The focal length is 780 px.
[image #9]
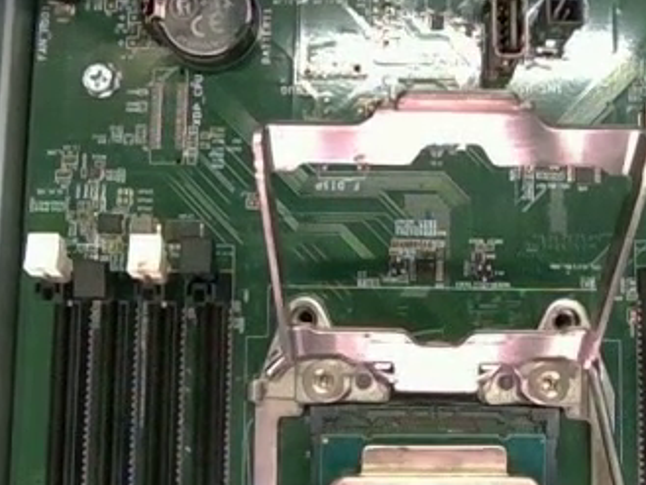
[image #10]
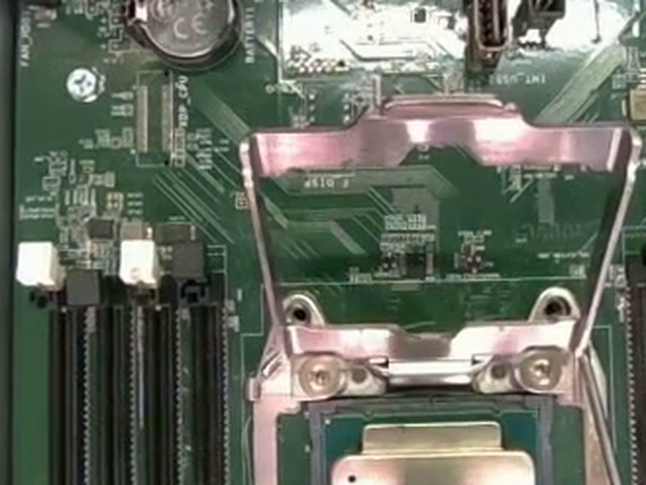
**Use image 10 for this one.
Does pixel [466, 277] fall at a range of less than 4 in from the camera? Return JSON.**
{"result": false}

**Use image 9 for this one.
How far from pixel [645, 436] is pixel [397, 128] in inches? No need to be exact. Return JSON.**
{"result_in": 4}

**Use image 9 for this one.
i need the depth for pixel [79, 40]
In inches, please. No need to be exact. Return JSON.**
{"result_in": 7}

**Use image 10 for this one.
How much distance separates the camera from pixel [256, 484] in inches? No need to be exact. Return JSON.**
{"result_in": 7}

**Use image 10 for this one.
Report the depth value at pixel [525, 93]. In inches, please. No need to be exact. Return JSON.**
{"result_in": 7}

